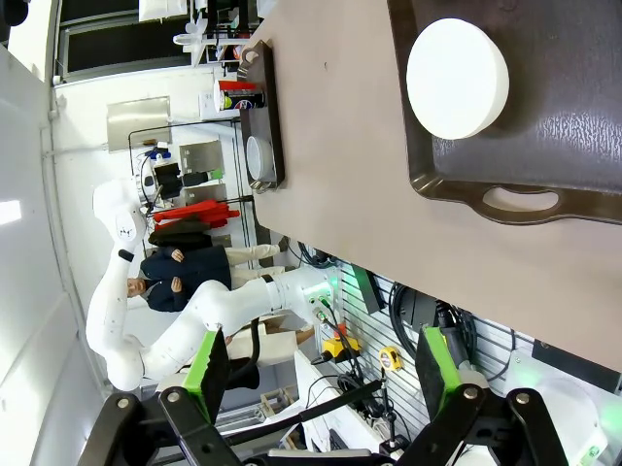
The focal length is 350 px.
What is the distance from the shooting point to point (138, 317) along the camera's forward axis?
11.319 ft

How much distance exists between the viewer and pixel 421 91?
1.008 ft

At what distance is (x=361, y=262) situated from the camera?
59.3 cm

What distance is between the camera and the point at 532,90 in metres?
0.25

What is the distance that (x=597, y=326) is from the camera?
23.0 cm

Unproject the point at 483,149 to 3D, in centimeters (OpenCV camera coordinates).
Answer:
(16.8, -9.1, 31.9)

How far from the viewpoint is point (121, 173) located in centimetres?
329.2

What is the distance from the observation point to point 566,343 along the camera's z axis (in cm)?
26.2

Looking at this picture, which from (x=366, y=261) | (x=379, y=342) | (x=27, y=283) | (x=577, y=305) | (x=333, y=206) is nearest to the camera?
(x=577, y=305)

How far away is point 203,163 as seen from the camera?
11.881 ft

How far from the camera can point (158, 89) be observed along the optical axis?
3.28 m

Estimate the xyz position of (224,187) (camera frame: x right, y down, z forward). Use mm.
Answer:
(-1005, -583, 3787)

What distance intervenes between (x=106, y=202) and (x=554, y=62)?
0.90m

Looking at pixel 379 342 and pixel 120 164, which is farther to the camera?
pixel 120 164

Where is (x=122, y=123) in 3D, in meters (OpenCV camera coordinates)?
(-2.032, -1.231, 3.197)

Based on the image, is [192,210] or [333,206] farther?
[192,210]

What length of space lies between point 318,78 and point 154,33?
365.1 centimetres

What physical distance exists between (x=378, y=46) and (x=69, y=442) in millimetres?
3523

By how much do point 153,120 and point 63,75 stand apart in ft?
4.07

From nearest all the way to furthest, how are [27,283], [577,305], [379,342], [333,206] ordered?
[577,305]
[333,206]
[379,342]
[27,283]

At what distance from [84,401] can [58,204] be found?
2.08 m

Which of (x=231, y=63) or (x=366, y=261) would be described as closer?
(x=366, y=261)

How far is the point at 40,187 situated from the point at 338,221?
3.35 m
